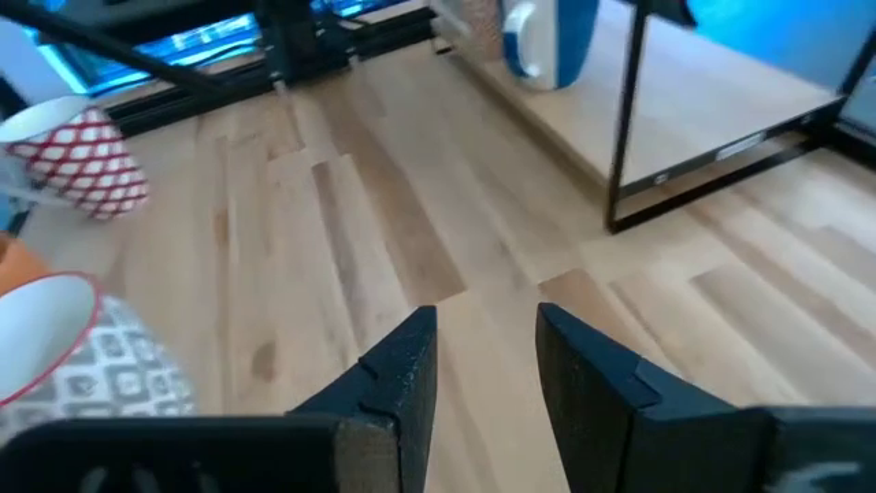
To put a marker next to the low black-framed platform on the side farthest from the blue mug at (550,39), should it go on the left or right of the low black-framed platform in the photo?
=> right
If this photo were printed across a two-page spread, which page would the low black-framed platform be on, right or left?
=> right
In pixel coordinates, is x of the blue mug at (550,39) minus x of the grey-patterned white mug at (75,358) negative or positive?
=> positive
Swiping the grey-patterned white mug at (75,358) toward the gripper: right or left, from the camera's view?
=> right
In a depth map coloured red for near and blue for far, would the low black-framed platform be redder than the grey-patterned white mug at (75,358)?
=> no
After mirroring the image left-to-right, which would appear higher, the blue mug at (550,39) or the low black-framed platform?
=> the blue mug
